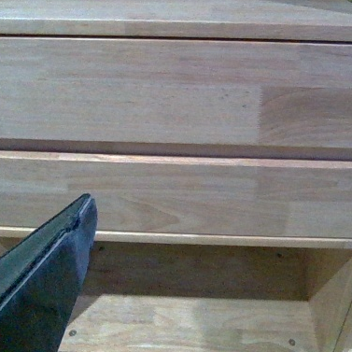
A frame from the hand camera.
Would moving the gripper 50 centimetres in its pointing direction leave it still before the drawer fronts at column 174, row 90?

no

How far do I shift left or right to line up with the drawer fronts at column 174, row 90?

left: 5 centimetres

